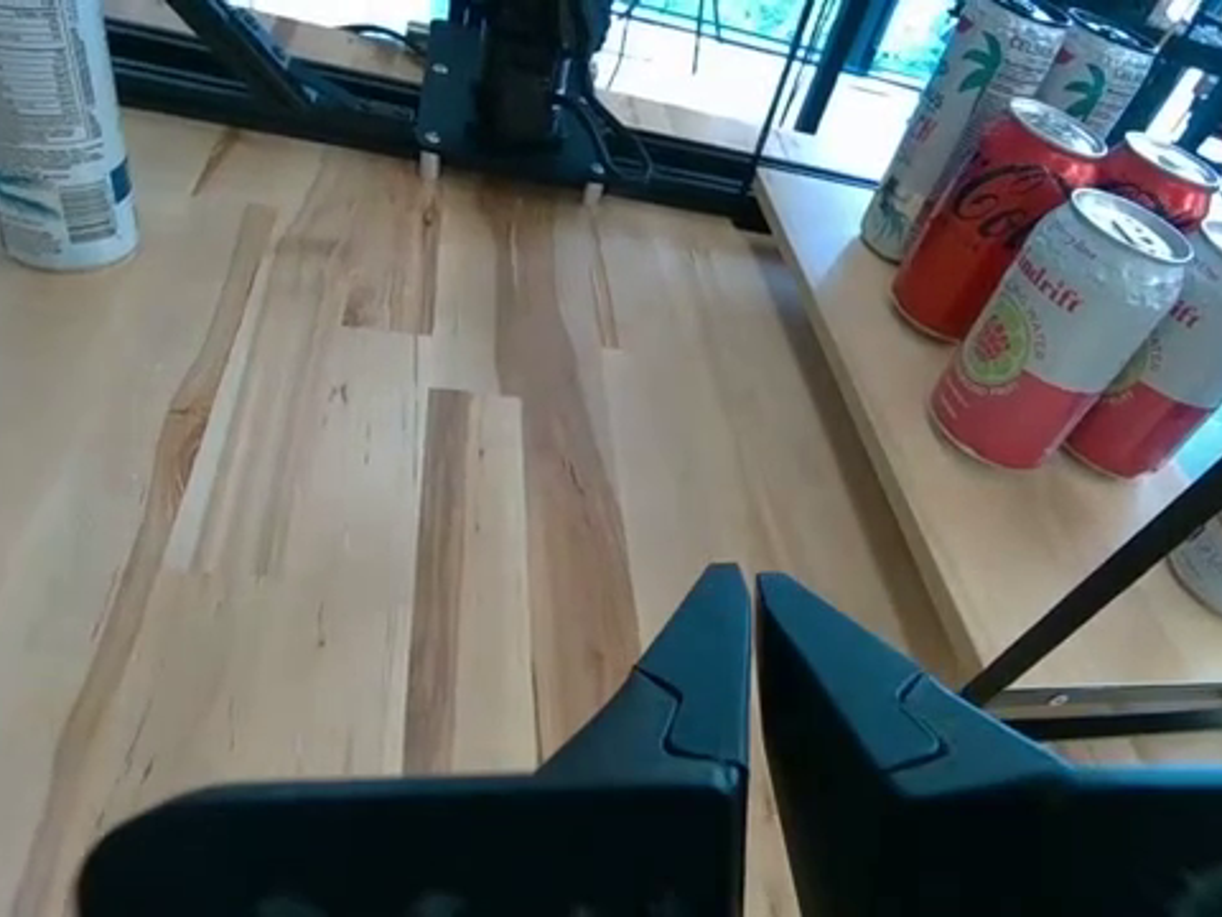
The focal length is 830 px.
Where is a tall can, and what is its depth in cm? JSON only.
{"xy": [1085, 294], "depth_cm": 33.5}
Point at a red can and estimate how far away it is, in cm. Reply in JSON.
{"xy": [1039, 154], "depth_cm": 39.6}
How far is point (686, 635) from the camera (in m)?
0.081
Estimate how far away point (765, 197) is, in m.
0.552
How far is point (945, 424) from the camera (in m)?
0.404
